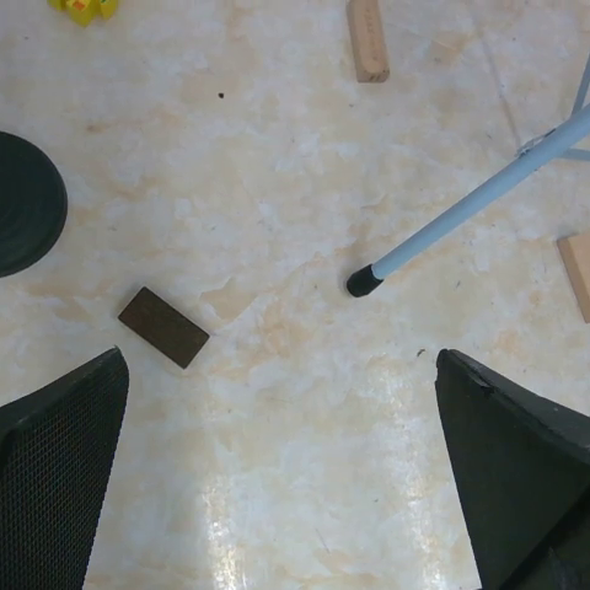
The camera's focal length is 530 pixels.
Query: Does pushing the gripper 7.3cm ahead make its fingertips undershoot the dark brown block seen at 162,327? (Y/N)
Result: Y
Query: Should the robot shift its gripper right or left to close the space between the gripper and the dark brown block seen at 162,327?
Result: Left
